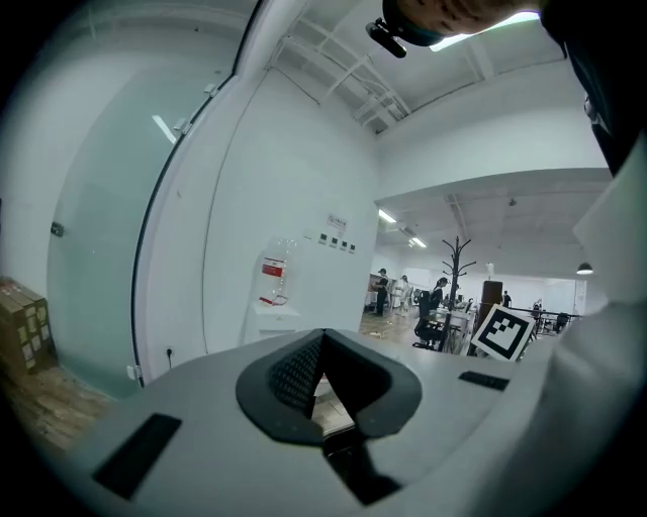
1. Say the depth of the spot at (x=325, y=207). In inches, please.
Approximately 55.6 inches.
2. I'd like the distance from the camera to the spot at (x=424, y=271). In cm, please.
The depth is 495.5 centimetres.
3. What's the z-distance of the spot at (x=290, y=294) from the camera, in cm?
It's 121.2 centimetres away.
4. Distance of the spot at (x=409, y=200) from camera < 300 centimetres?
yes
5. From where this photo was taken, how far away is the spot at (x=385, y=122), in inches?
Approximately 69.3 inches.
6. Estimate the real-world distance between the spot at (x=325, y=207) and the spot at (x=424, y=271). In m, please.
5.204 metres or so.
